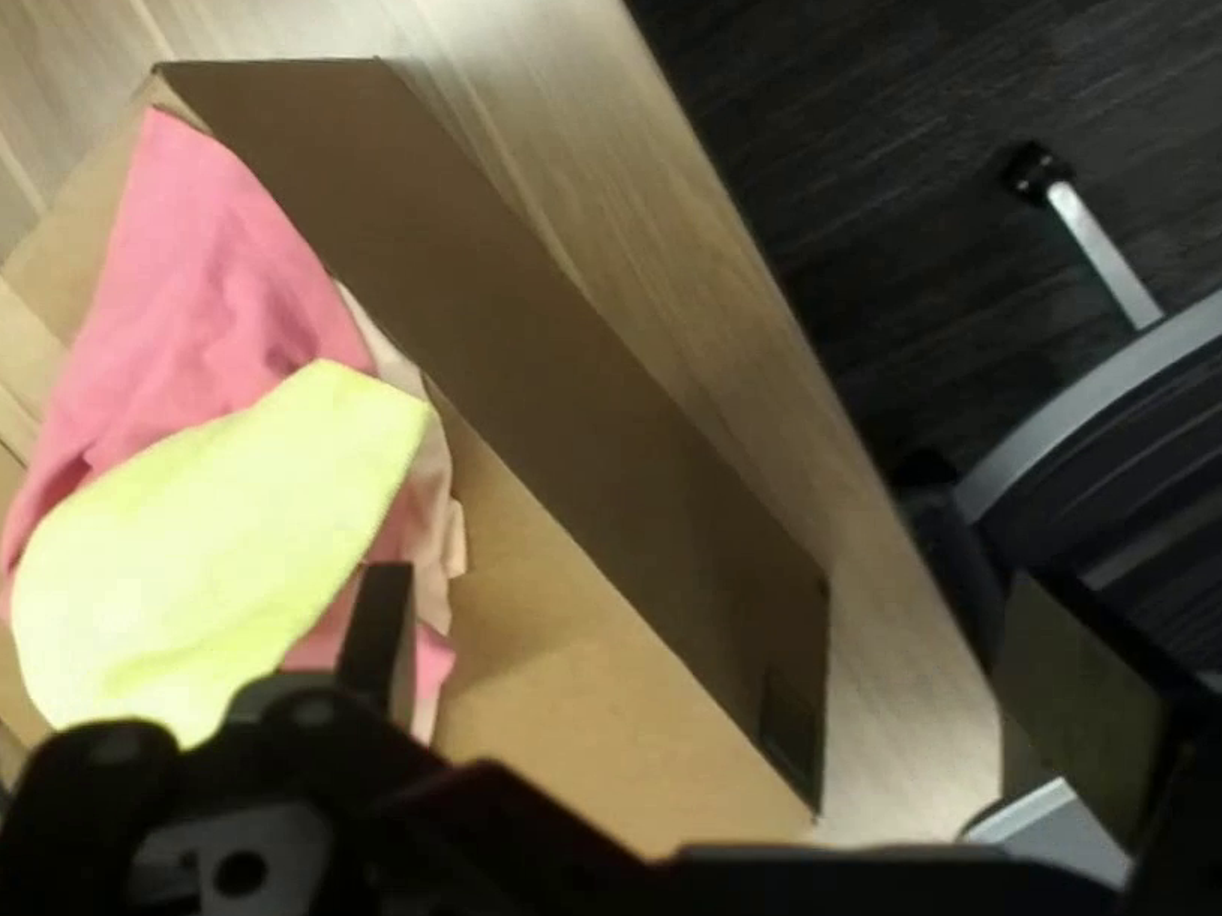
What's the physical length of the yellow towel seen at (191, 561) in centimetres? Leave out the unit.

20.1

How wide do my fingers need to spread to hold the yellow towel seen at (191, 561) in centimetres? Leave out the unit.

10.3

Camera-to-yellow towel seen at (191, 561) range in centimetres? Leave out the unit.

45.7

